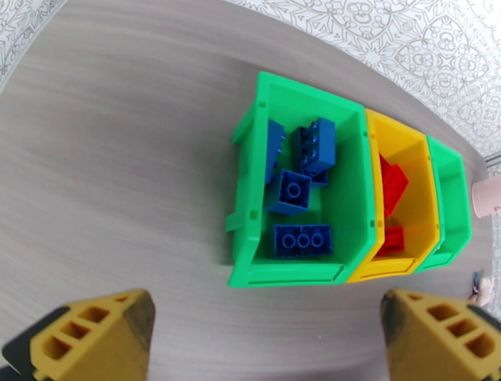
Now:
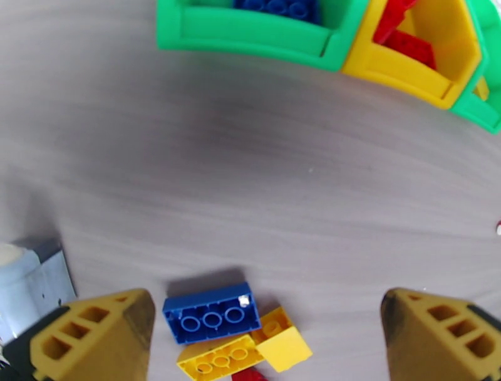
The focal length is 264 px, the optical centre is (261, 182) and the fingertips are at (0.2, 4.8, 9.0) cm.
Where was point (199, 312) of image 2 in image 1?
out of view
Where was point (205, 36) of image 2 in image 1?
[264, 281]
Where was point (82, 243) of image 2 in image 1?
out of view
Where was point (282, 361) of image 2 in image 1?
out of view
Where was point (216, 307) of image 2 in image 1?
out of view
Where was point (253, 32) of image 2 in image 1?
[294, 277]
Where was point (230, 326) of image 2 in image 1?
out of view
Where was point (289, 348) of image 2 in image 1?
out of view
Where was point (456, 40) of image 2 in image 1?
[422, 226]
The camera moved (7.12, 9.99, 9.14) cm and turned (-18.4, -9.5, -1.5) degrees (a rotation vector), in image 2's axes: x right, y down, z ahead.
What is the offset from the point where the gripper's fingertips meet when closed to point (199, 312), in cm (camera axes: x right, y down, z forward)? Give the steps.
Match in image 1: out of view, so can't triangulate
Depth ≈ 16.0 cm
Right of the camera ≈ -4.3 cm
Down from the camera ≈ 8.9 cm
Offset = (right, down, depth) - fingertips = (-4.3, 8.9, 16.0) - (0.2, 4.8, 9.0) = (-4.5, 4.1, 7.0) cm
Between the fingers? no
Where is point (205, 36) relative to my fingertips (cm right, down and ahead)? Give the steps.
Match in image 1: (264, 281)
Lens distortion: too large to triangulate
Depth ≈ 13.4 cm
Right of the camera ≈ -3.3 cm
Down from the camera ≈ -8.6 cm
Offset = (right, down, depth) - fingertips = (-3.3, -8.6, 13.4) - (0.2, 4.8, 9.0) = (-3.5, -13.4, 4.4) cm
Between the fingers? no
